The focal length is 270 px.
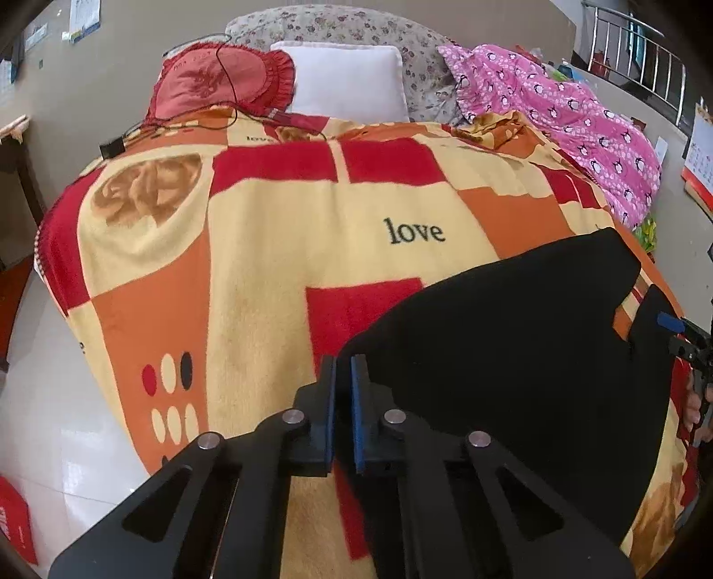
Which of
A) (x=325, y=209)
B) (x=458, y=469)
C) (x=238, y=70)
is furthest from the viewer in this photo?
(x=238, y=70)

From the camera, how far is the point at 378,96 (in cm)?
63.8

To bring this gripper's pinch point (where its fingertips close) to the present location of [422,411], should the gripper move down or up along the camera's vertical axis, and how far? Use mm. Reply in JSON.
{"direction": "down", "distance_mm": 26}

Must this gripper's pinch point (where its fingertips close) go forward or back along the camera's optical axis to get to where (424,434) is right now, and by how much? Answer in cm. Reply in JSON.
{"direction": "back", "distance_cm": 6.2}

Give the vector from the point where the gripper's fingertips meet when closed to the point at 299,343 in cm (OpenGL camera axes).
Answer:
(-2.4, 0.6, -1.9)

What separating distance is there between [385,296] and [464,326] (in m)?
0.057

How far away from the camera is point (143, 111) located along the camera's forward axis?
705 millimetres

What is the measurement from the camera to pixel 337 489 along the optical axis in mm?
105

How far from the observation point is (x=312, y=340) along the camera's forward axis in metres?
0.155

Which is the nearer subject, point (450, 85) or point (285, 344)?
point (285, 344)

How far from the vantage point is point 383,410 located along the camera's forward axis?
0.271 ft

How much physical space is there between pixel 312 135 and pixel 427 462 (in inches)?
26.51

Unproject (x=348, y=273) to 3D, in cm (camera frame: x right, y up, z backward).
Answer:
(0.4, 1.3, -19.1)

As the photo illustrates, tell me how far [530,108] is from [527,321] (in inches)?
49.78

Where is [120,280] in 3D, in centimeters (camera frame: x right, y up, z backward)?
(-26.9, 1.4, -25.4)

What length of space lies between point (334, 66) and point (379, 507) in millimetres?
873

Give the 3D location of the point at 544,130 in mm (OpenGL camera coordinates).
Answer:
(868, 692, -787)

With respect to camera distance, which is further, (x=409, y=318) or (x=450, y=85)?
(x=450, y=85)

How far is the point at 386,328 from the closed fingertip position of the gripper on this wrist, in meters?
0.034

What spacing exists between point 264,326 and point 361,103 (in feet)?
2.395

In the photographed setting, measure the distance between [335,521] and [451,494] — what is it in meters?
0.081

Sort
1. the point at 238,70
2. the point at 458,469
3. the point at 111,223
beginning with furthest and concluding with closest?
the point at 238,70
the point at 111,223
the point at 458,469

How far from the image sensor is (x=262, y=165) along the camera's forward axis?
21.6cm

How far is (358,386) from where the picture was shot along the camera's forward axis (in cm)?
9.5

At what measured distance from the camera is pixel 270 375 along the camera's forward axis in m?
0.129

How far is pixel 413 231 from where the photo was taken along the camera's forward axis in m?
0.223

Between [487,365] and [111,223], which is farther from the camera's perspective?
[111,223]
